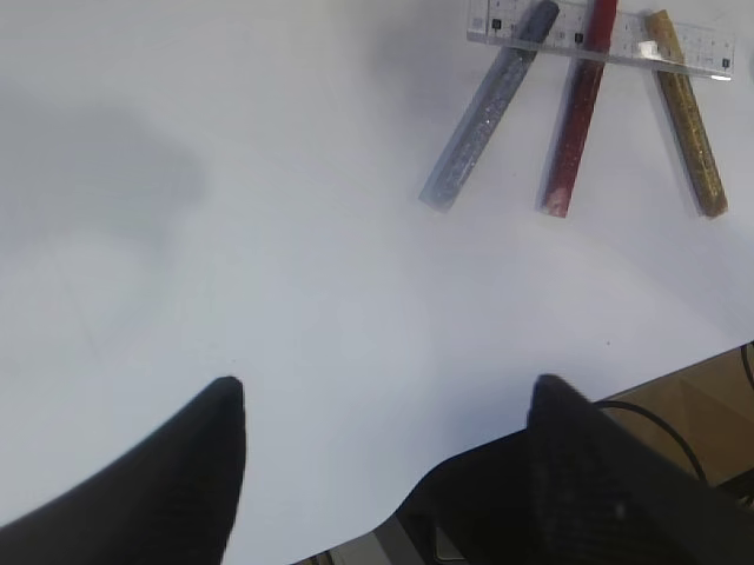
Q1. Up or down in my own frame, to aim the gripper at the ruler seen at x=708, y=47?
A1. Up.

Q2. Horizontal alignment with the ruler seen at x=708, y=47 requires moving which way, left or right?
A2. Right.

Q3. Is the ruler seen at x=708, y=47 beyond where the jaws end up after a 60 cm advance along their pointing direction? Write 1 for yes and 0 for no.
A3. 0

